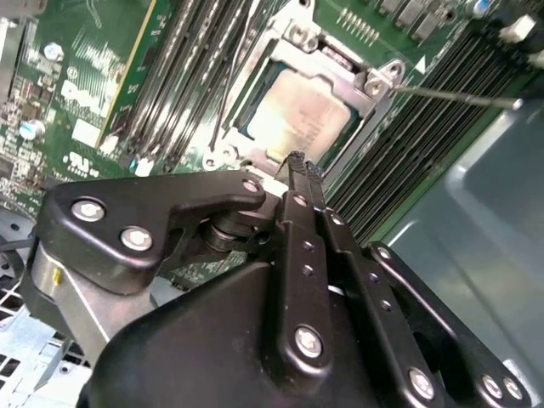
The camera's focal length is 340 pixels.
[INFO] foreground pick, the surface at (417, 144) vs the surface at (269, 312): the surface at (269, 312)
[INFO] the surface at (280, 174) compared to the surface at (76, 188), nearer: the surface at (76, 188)
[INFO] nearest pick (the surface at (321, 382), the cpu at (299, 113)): the surface at (321, 382)
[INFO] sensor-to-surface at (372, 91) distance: 7 in
